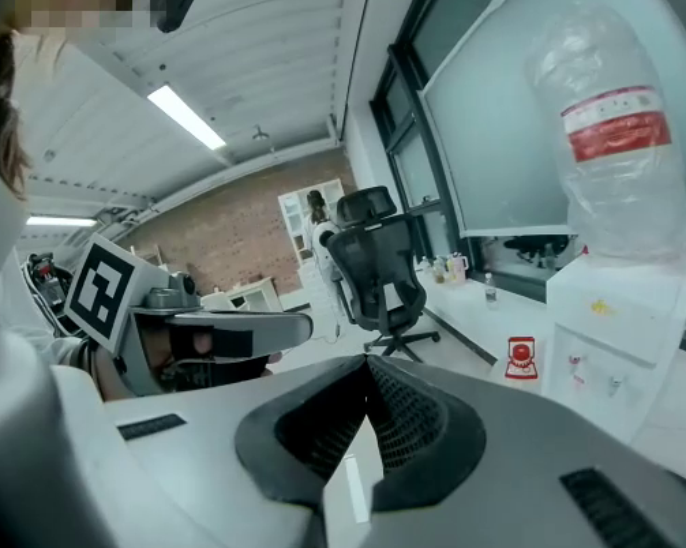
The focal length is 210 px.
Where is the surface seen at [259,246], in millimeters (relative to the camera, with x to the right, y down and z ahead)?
(-1383, -445, 3314)

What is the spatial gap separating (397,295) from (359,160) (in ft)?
7.15

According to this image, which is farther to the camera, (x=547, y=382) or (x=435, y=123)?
(x=435, y=123)

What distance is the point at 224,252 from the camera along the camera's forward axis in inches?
129.67

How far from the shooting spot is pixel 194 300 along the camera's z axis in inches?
7.66

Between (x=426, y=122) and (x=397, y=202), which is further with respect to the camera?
(x=397, y=202)

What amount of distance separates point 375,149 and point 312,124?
4.285 ft

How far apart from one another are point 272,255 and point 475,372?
3162mm

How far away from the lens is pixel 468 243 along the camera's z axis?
146.6 cm

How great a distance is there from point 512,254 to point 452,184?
2.291 ft

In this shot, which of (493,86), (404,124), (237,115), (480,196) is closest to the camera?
(493,86)

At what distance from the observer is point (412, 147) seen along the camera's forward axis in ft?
5.67

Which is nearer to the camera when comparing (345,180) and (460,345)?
(460,345)

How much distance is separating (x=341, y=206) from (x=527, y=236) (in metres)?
1.15

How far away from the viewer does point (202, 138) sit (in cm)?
168.5

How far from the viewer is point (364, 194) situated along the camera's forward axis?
0.97 meters

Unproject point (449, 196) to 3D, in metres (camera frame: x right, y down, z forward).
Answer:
(0.829, -0.604, 1.404)

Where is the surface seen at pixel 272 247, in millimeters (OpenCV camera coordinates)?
(-1174, -425, 3327)

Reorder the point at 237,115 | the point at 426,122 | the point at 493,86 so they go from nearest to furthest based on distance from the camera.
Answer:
1. the point at 493,86
2. the point at 426,122
3. the point at 237,115

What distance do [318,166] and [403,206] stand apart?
66.95 inches

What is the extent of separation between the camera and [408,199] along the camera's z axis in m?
2.25

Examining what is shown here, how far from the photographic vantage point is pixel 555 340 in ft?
1.04

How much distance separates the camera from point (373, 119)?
2089mm
